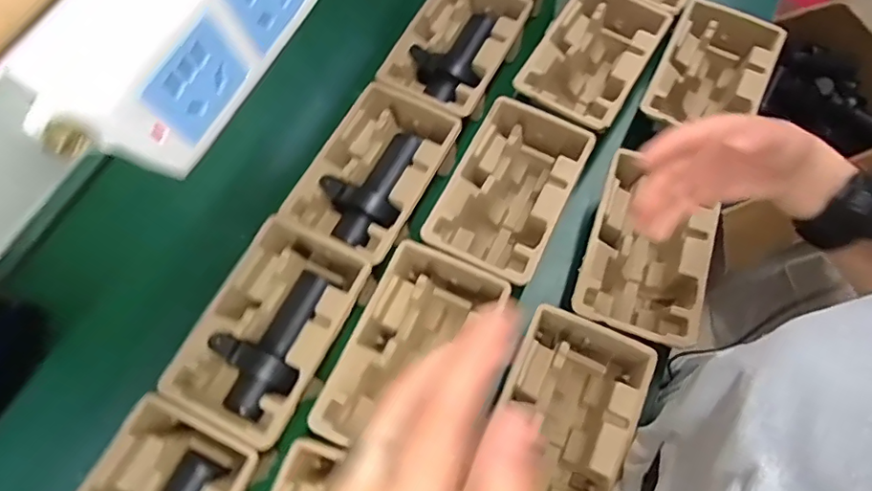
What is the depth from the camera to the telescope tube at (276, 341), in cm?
62.9
